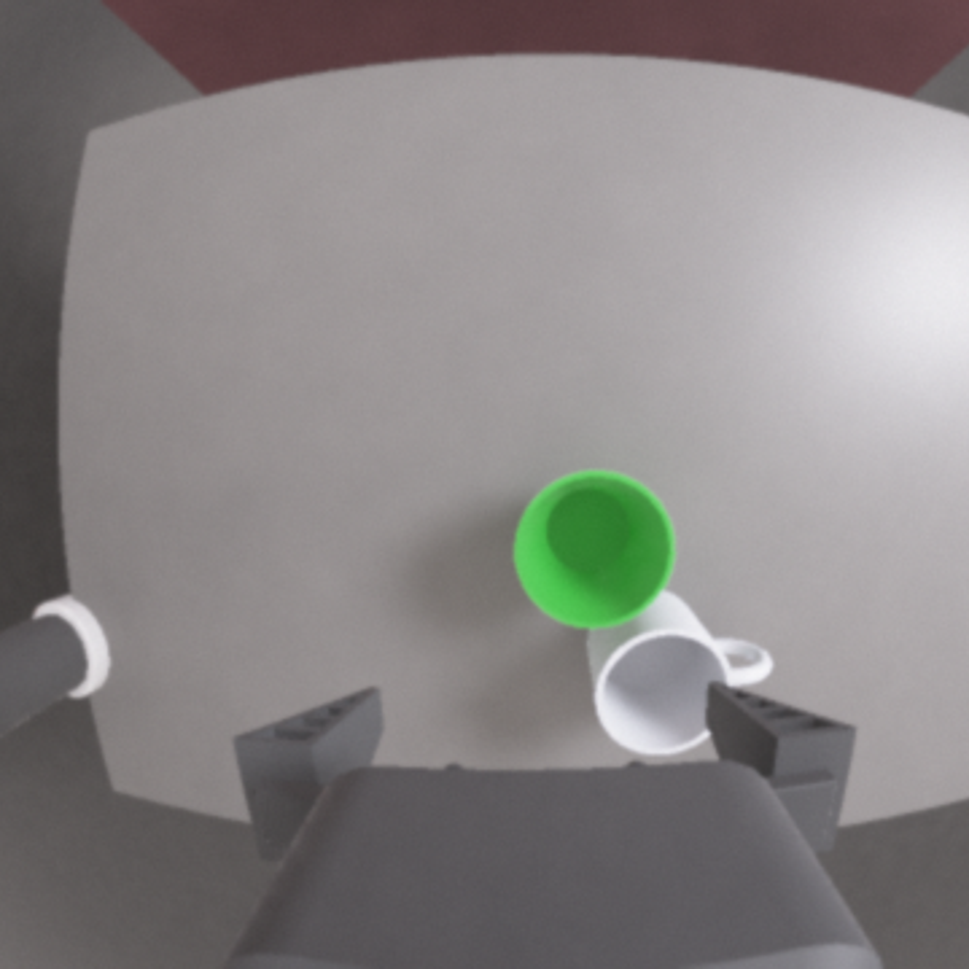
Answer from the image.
1. Is the tool tip left of the mug at column 663, row 676?
Yes.
2. Is the tool tip left of the spot at column 421, row 125?
No.
3. Is the tool tip left of the cup at column 596, row 550?
Yes.
4. Is the tool tip left of the spot at column 262, row 335?
No.
5. Is the tool tip left of the spot at column 370, row 510?
No.
6. Need the vertical delta between the gripper's pointing axis and the spot at column 262, row 335 in end-effector coordinates. Answer in centimetres. A rough figure will do.
up by 15
7. Guess how far the cup at column 596, row 550 is from the lens. Answer in centimetres. A rough figure will do.
42
8. What depth does the camera see the mug at column 663, row 676 at? Answer in centimetres. A rough figure will do.
43
